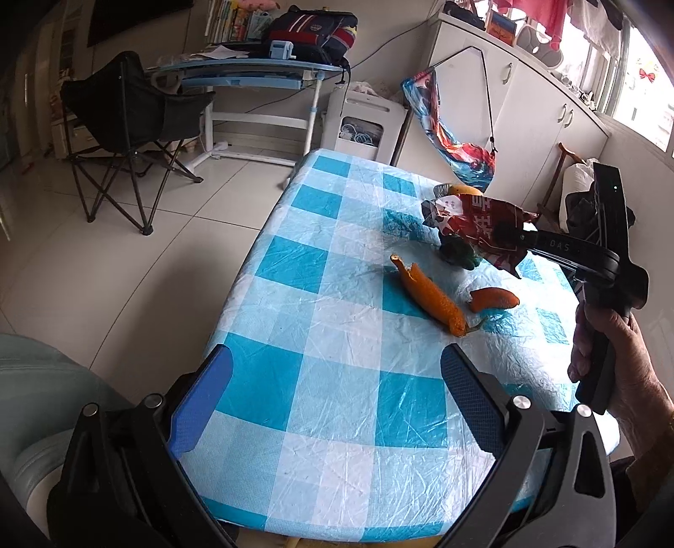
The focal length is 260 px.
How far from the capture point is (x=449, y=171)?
1.151 metres

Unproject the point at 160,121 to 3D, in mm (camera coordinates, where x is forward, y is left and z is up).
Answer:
(601, 580, 506)

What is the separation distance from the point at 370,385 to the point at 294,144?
1.453 meters

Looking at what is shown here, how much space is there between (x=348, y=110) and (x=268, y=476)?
125.2cm

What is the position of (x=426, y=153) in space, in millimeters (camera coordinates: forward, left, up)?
(1108, -443, 585)

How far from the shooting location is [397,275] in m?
0.249

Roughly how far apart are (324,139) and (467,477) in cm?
130.3

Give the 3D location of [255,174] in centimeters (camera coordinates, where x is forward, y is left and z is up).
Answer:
(118.6, 40.0, 49.7)

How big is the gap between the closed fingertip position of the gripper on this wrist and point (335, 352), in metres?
0.052

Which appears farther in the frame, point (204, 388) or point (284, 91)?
point (284, 91)

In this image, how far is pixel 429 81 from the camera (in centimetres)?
83.6

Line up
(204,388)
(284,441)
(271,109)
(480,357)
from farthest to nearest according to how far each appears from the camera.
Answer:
(271,109)
(480,357)
(284,441)
(204,388)

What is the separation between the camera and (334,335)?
0.188 metres

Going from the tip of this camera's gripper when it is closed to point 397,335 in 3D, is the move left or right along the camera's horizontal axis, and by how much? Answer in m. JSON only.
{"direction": "right", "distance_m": 0.050}

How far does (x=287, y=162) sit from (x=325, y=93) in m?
0.424

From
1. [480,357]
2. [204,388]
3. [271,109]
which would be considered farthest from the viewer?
[271,109]

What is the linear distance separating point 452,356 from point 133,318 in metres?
0.786

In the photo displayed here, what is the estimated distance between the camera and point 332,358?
0.174m

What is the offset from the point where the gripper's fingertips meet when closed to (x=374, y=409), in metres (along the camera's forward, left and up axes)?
(0.023, -0.026, -0.055)

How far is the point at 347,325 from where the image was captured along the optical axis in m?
0.196

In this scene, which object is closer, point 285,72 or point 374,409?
point 374,409

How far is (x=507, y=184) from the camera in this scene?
112.3 cm

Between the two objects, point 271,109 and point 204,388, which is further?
point 271,109

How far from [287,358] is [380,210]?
0.231 metres

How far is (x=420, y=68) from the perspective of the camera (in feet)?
2.935

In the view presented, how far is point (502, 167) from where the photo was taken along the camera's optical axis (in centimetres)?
106.4

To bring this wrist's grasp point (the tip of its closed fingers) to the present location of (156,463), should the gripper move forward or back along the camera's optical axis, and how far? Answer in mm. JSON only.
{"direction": "back", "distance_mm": 91}
